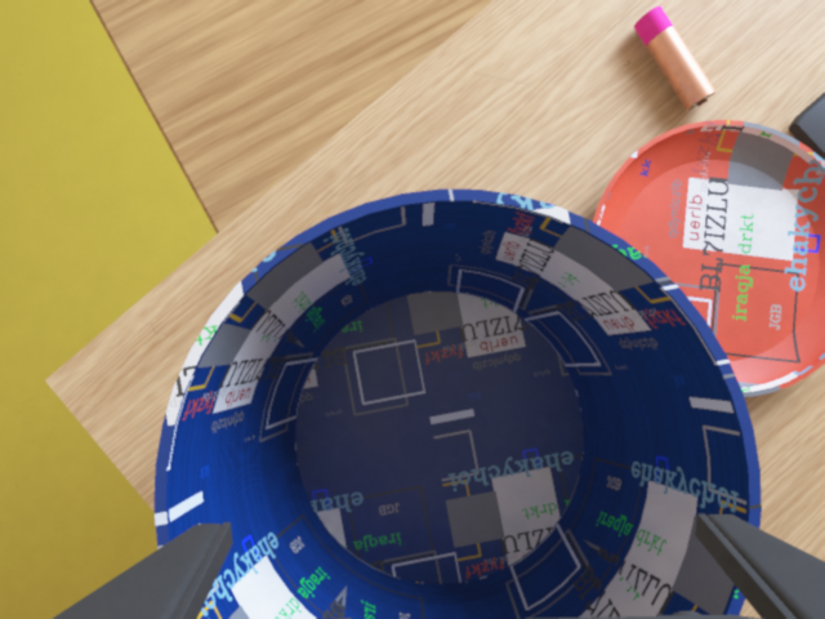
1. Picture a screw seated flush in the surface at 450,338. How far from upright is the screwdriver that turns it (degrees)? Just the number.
0
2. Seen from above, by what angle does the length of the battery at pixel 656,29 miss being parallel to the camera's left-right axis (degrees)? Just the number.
59
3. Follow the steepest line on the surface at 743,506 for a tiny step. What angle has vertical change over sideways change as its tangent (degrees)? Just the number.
84
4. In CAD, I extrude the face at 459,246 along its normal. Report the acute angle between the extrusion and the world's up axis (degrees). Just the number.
80
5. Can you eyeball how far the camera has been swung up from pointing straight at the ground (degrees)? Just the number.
4
